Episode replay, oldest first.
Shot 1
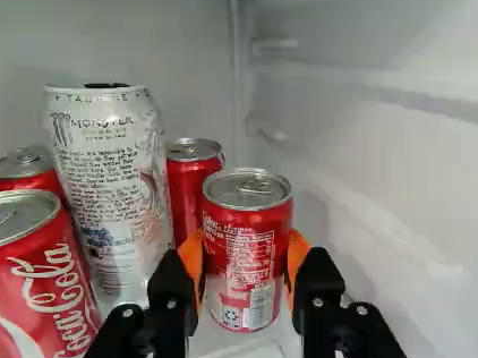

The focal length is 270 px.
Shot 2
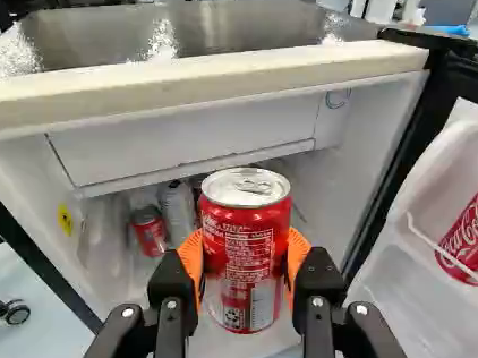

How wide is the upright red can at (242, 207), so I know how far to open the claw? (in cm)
4.9 centimeters.
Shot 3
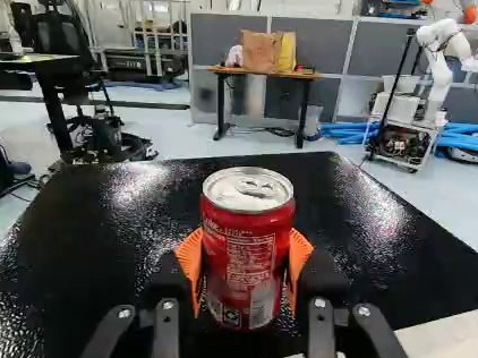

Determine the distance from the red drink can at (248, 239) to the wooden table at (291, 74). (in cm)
250.6 centimeters.
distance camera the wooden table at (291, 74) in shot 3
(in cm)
237.2 centimeters.
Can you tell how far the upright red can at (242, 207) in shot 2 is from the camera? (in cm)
14.4 centimeters.
